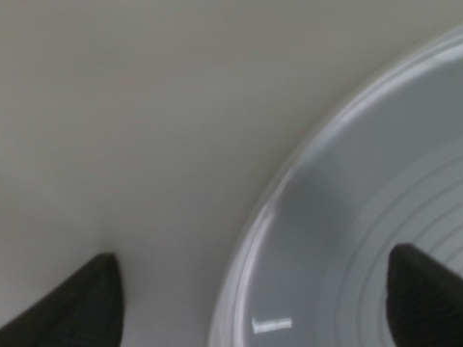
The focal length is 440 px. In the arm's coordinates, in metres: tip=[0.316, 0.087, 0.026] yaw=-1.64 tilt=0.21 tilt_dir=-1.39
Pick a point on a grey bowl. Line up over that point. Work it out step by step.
Grey bowl: at (436, 173)
Where the gripper would land: (248, 267)
Offset right in the picture ≈ 0.057 m
Offset up in the picture ≈ 0.024 m
Picture right, in the arm's axes = (cos(yaw), sin(yaw)) = (cos(-1.64), sin(-1.64)) = (-0.069, -0.998)
Picture up, in the arm's axes = (-sin(yaw), cos(yaw)) = (0.998, -0.069)
Move = offset right × picture right + offset up × picture up = 0.057 × (-0.069, -0.998) + 0.024 × (0.998, -0.069) = (0.020, -0.059) m
New position = tip + move = (0.316, 0.087) + (0.020, -0.059) = (0.336, 0.028) m
Distance to move = √(0.020² + (-0.059)²) = 0.062 m
Lined up before the move (within 0.02 m)? 0.062 ≥ 0.02, so no
